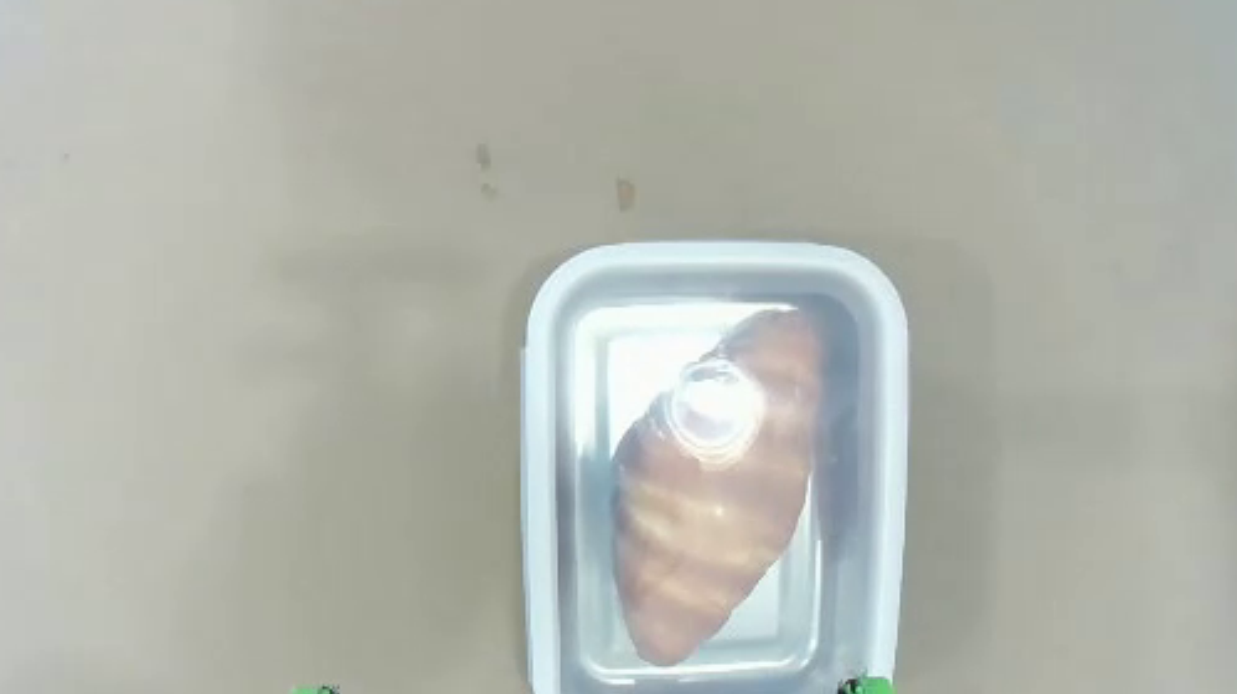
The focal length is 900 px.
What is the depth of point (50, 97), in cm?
34.0
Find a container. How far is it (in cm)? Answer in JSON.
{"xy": [705, 690], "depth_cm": 37.4}
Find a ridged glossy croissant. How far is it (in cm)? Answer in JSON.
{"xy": [712, 516], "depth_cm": 31.8}
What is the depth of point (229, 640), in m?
0.372
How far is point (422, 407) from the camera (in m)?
0.358
